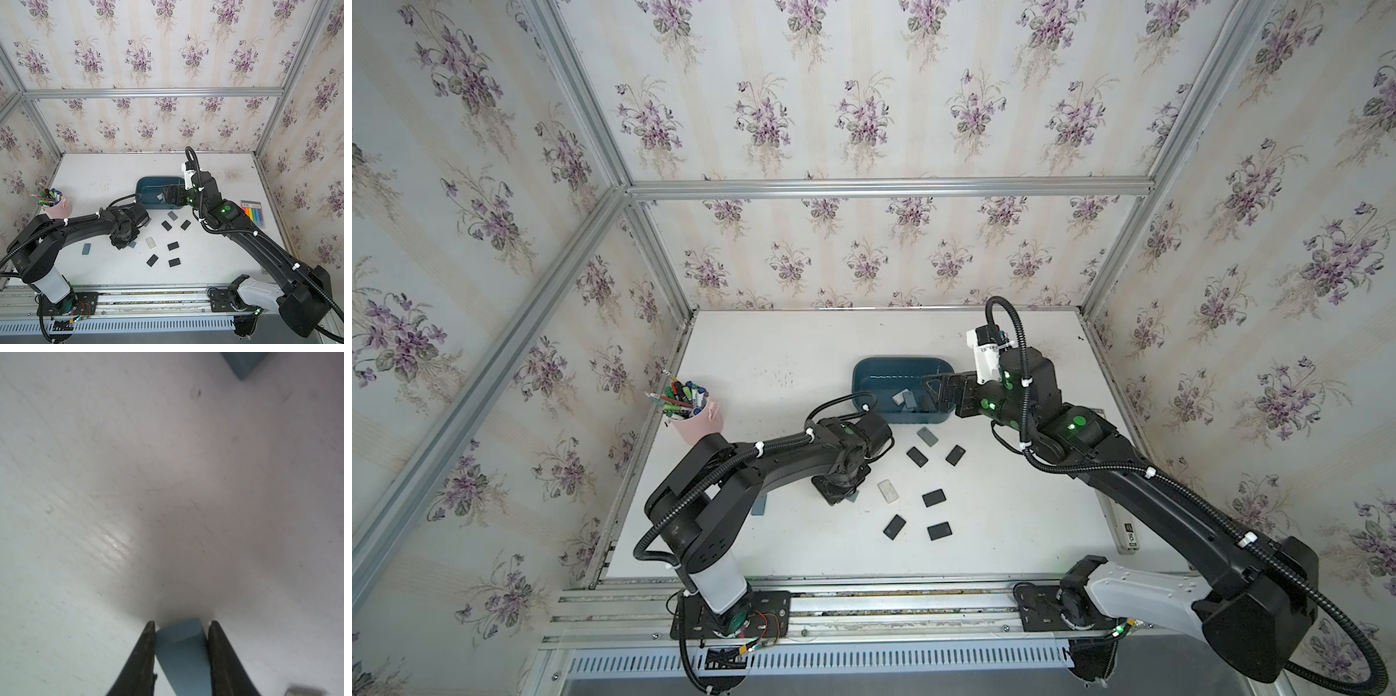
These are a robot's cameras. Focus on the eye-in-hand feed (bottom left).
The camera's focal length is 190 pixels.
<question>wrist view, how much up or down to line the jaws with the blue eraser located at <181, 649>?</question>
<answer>Target offset 0.1 cm down.</answer>
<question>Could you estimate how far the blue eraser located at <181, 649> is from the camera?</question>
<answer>Depth: 8.9 cm.</answer>
